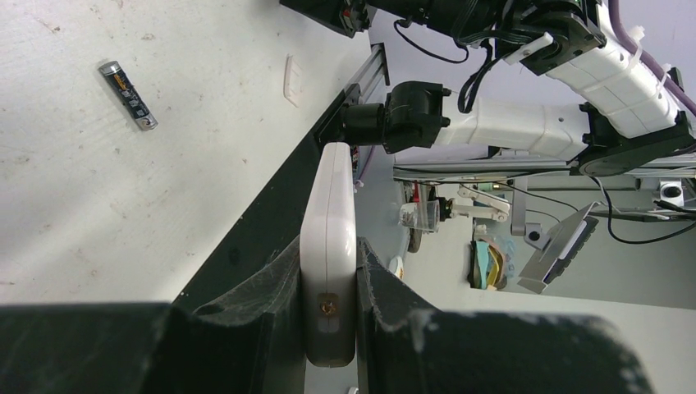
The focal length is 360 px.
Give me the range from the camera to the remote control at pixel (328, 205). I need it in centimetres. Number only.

11.1

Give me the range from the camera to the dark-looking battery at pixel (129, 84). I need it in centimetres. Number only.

20.8

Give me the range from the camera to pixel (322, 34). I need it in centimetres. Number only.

48.0

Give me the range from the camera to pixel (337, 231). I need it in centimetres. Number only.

10.0

